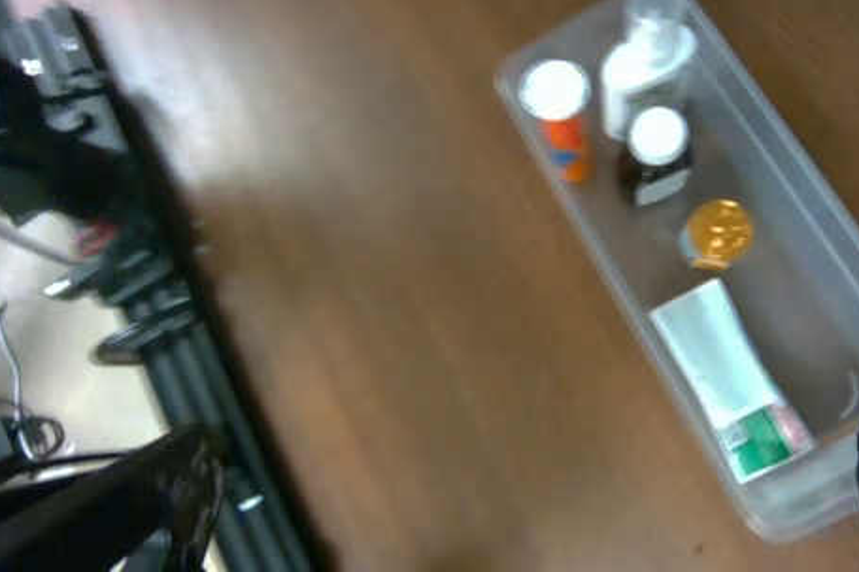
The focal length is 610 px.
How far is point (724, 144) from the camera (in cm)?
44.1
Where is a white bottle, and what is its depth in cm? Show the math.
Location: (644, 68)
Opposite edges: (606, 54), (689, 71)
Size in the image = √((689 − 606)² + (71 − 54)²) = 85 px
Physical size ≈ 5.3 cm
Distance = focal length × physical size / size in the image = 610 × 5.3 / 85 = 38.0 cm
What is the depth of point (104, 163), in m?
0.480
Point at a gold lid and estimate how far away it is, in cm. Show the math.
Location: (720, 223)
Opposite edges: (720, 201), (720, 269)
Size in the image = 269 − 201 = 68 px
Physical size ≈ 4.6 cm
Distance = focal length × physical size / size in the image = 610 × 4.6 / 68 = 41.3 cm
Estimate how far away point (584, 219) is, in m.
0.440
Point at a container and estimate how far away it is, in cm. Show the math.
Location: (850, 352)
Opposite edges: (629, 318), (834, 193)
Size in the image = √((834 − 629)² + (318 − 193)²) = 240 px
Physical size ≈ 16.1 cm
Distance = focal length × physical size / size in the image = 610 × 16.1 / 240 = 40.9 cm
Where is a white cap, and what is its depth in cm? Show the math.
Location: (657, 140)
Opposite edges: (629, 136), (688, 136)
Size in the image = 688 − 629 = 59 px
Physical size ≈ 3.3 cm
Distance = focal length × physical size / size in the image = 610 × 3.3 / 59 = 34.1 cm
